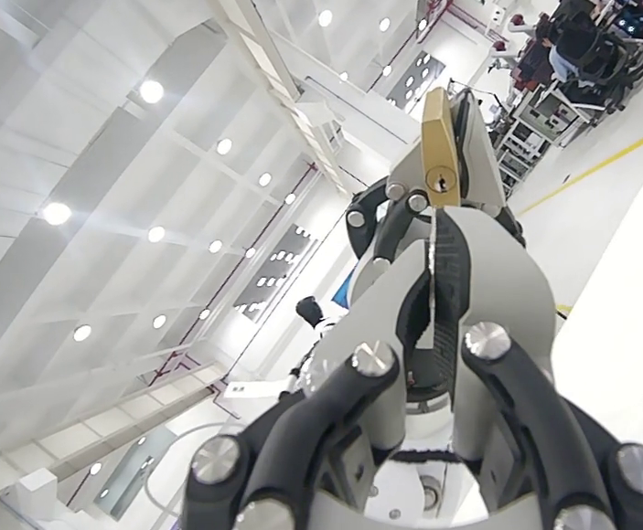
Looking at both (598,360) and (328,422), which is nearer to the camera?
(328,422)

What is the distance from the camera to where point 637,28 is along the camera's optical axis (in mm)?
3824

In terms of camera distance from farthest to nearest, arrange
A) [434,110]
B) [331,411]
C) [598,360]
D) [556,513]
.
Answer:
[598,360]
[434,110]
[331,411]
[556,513]

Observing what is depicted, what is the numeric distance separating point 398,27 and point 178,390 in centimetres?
678.3

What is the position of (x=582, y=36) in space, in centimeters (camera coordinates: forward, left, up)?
(398.4, -271.3, 242.7)

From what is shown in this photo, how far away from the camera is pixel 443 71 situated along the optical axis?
6848mm

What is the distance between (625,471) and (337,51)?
22.700 ft

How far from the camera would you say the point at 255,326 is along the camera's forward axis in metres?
7.548

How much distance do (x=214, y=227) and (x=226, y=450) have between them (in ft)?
22.463

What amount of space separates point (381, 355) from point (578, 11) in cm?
546.8

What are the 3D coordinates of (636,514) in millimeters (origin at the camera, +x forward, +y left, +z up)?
(67, -53, -43)

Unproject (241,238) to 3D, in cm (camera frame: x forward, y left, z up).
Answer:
(731.7, 121.6, 46.9)

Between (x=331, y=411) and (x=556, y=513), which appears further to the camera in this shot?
(x=331, y=411)

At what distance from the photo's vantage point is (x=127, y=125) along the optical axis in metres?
4.648

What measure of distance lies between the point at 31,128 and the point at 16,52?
55.9 centimetres

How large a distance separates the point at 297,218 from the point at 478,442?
758.8 cm

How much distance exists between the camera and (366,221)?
0.251 meters

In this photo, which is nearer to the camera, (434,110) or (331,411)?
(331,411)

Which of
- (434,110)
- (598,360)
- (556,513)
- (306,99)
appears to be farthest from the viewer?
(306,99)

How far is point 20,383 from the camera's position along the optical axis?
542.4cm

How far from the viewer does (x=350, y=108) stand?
531.1 centimetres

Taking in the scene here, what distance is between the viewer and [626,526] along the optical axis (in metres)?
0.066

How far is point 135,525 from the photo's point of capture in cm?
670.8
